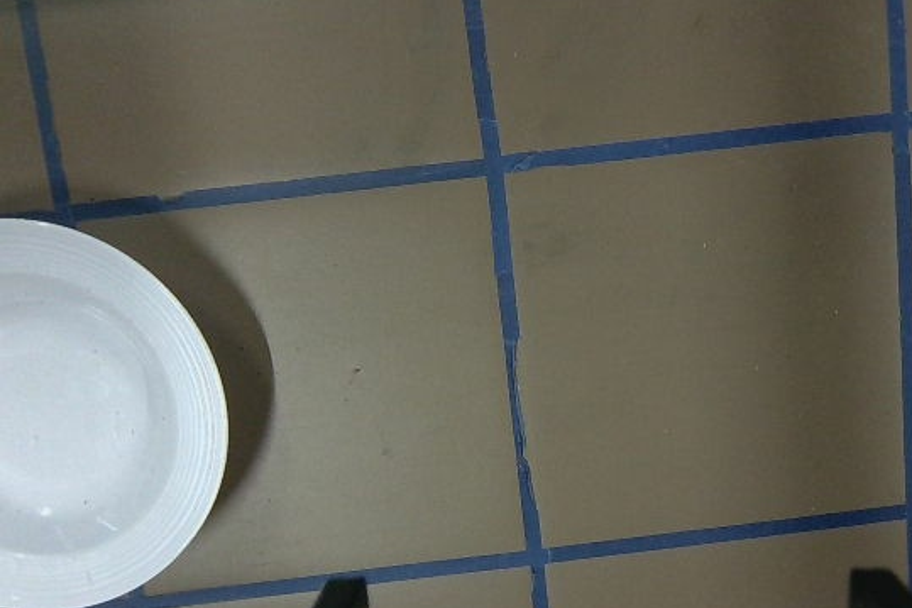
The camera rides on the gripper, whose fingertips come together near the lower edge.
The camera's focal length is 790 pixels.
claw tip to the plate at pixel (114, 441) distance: 40.1 centimetres
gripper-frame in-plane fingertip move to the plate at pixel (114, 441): left by 26.6 centimetres and down by 5.4 centimetres
